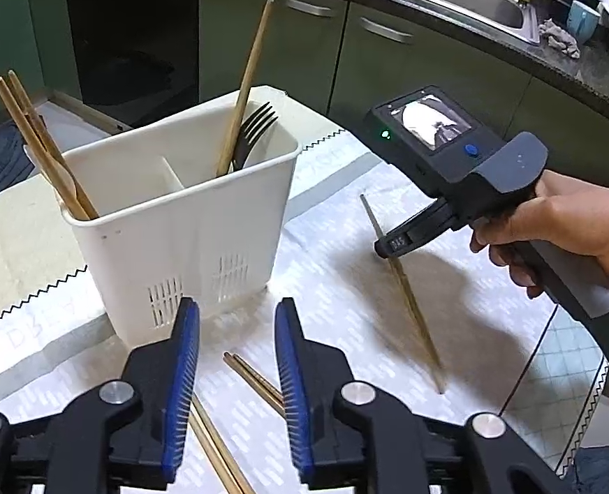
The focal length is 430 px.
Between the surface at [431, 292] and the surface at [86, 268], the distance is 12.8 inches.
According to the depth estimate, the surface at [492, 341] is 14.9 inches from the camera.
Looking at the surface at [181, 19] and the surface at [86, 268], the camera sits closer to the surface at [86, 268].
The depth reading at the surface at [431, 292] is 15.9 inches.
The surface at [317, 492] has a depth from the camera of 10.8 inches.
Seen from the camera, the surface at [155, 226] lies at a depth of 8.8 inches.
